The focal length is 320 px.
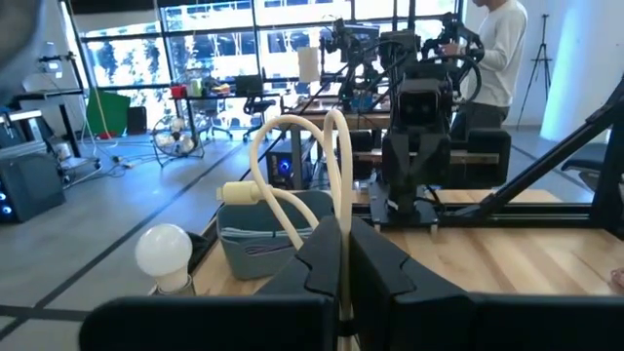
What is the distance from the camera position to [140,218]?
262.4 centimetres

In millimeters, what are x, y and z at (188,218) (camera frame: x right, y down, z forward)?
(-1023, 331, 2563)

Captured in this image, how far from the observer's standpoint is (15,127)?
3.072 metres

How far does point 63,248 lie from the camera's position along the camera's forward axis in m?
2.264

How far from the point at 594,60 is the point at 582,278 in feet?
13.793

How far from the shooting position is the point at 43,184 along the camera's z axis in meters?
2.893

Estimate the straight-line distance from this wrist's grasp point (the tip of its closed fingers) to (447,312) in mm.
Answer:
70

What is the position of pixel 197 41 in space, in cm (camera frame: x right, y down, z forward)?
(-157.3, -184.0, 422.1)

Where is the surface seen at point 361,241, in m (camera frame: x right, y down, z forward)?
(0.013, 0.017, 0.085)

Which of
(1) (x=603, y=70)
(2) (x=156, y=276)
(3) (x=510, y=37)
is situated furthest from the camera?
(1) (x=603, y=70)

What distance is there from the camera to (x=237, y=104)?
173.84 inches

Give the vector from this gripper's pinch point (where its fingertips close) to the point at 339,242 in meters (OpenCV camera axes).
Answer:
(-0.003, -0.002, -0.025)

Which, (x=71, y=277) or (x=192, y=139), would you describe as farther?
(x=192, y=139)

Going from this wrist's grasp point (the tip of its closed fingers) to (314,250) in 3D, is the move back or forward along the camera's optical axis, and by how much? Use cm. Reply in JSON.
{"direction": "back", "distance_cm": 3.1}

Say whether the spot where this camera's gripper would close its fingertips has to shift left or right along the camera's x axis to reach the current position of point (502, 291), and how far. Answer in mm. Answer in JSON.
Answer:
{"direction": "right", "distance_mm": 256}

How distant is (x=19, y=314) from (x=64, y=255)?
0.567m

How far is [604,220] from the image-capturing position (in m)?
0.570

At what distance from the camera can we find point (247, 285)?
1.593ft

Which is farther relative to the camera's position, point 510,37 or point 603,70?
point 603,70

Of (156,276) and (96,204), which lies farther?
(96,204)

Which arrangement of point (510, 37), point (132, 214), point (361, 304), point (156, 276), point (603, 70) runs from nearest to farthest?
point (361, 304) < point (156, 276) < point (510, 37) < point (132, 214) < point (603, 70)

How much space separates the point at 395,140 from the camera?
0.368 metres

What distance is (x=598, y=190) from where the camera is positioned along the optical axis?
562 mm

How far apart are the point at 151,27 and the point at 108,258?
11.257 ft

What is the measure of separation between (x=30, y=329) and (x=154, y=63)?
374.0 cm

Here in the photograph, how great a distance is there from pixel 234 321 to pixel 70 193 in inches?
162.72

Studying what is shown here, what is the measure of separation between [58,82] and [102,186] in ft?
4.699
